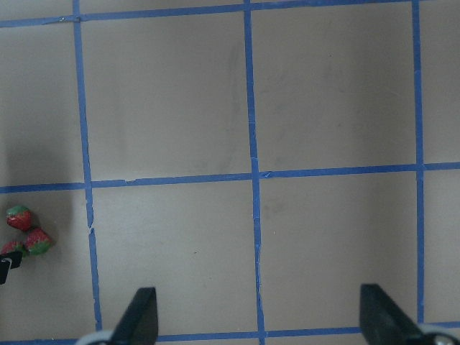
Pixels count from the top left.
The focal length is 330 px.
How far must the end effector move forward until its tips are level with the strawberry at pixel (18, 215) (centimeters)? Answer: Something like 29.8 cm.
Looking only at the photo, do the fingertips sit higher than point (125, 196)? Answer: No.
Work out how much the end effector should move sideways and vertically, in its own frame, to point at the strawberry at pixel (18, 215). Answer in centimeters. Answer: It's 31.2 cm to the left and 3.2 cm down in the gripper's frame.
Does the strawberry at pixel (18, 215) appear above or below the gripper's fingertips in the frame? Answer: The strawberry at pixel (18, 215) appears above the gripper's fingertips in the frame.
